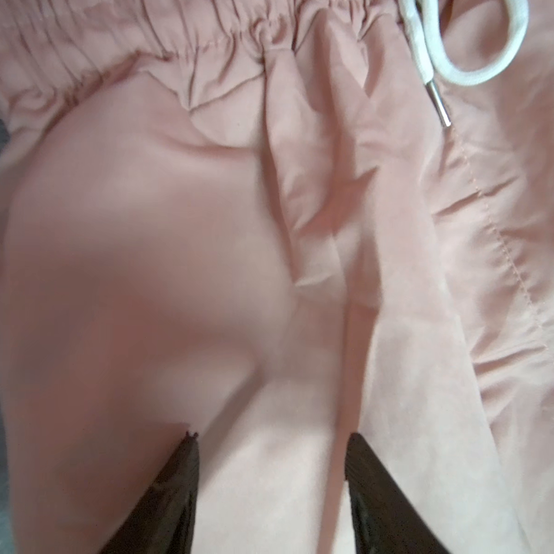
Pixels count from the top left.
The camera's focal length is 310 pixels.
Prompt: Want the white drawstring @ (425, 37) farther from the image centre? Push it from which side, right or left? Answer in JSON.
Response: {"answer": "left"}

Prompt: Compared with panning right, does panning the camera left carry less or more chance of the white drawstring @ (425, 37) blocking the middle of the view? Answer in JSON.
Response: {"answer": "less"}

